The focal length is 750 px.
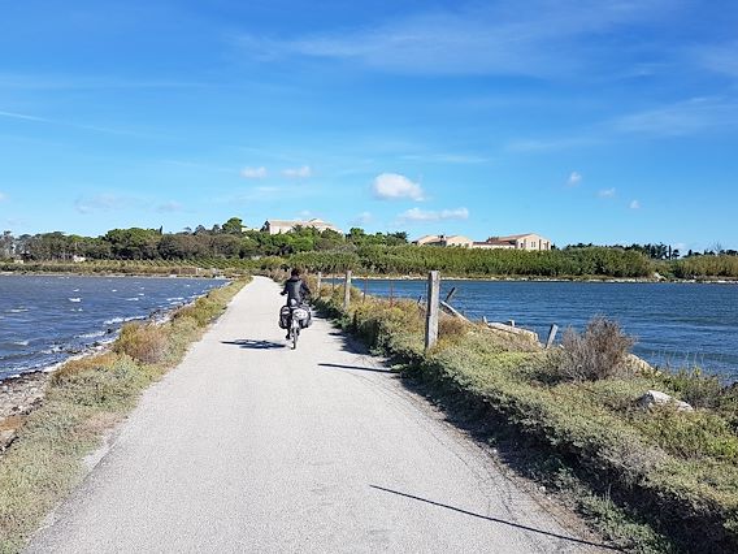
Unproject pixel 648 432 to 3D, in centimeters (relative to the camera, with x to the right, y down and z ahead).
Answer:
(280, 155, 750)

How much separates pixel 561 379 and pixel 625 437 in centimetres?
430

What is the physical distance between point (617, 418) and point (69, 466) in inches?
226

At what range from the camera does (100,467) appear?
740cm

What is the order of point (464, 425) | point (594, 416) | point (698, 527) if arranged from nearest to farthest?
point (698, 527), point (594, 416), point (464, 425)

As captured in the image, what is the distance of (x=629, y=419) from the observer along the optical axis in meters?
8.26

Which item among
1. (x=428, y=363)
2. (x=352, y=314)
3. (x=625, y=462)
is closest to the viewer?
(x=625, y=462)

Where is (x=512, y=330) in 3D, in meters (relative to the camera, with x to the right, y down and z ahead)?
(4.31, 1.62, 22.51)

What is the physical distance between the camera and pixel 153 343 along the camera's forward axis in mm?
15204

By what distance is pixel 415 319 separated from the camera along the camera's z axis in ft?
63.2

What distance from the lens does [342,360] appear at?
15.8 m

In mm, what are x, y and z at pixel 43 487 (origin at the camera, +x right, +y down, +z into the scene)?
(-2843, 1834, 6527)

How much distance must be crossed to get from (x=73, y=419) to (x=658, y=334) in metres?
35.6

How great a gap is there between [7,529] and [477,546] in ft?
11.3

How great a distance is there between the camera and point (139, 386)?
11967 millimetres

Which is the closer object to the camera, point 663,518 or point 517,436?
point 663,518

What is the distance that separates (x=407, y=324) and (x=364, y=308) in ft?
14.0

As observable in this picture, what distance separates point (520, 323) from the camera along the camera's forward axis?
4225 cm

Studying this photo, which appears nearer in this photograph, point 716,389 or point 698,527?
point 698,527

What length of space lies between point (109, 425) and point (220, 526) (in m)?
4.19

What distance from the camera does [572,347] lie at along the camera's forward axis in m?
11.3

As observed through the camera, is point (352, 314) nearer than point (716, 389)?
No

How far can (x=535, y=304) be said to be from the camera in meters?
66.5
